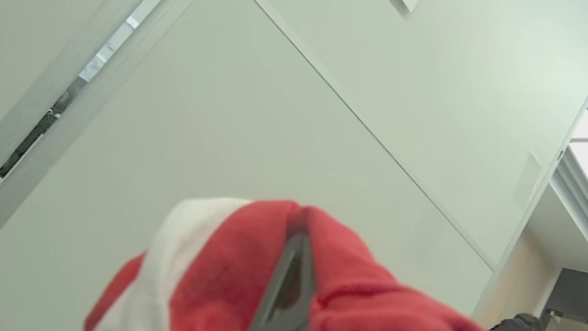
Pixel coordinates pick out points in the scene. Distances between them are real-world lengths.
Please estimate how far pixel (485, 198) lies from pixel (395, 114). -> Close to 14.6in.
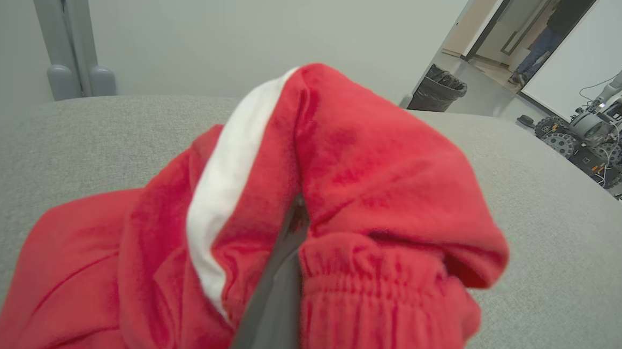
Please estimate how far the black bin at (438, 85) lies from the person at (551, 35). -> Close to 133.7in.
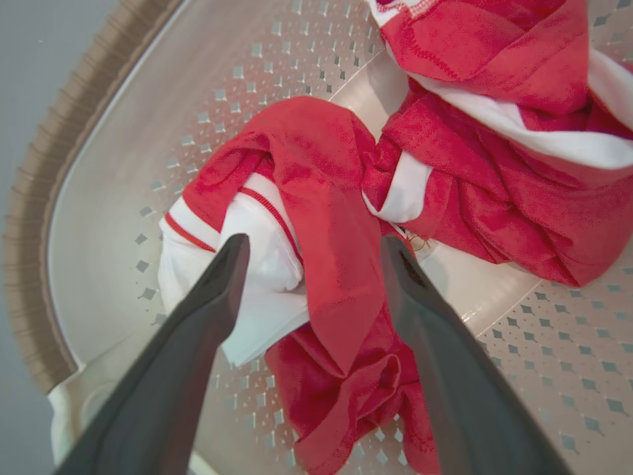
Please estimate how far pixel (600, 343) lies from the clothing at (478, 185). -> Close to 4.3in.
